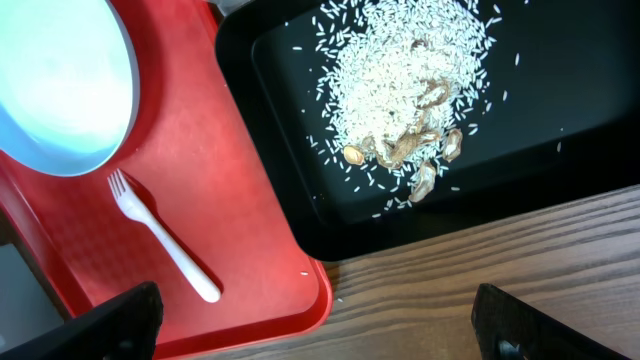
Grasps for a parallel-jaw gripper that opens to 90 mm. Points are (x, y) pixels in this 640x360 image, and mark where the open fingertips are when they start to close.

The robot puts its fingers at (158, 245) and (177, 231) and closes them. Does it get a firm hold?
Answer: Yes

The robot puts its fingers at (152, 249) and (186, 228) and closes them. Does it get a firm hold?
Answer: Yes

